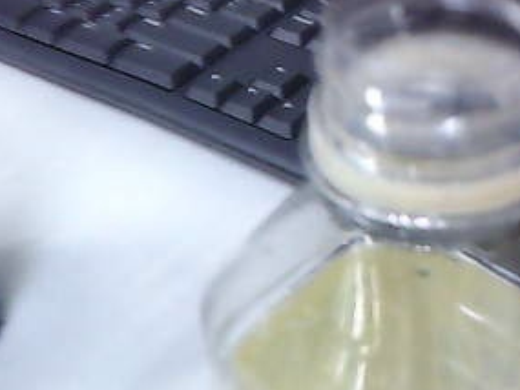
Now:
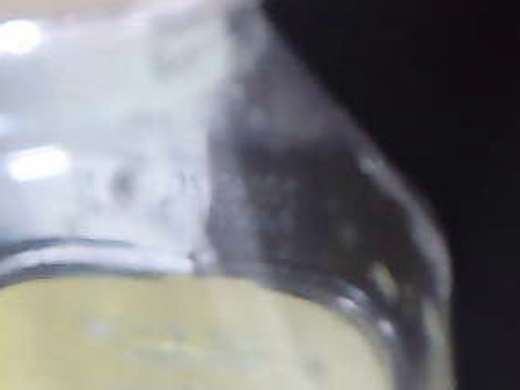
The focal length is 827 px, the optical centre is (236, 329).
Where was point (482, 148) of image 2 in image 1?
out of view
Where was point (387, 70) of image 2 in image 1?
out of view
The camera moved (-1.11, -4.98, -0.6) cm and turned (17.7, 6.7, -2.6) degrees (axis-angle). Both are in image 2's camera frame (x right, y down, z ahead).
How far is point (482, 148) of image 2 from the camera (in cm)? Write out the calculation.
In image 1: out of view, so can't triangulate
Depth ≈ 24.1 cm
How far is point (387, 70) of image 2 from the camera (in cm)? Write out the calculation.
In image 1: out of view, so can't triangulate
Depth ≈ 25.1 cm
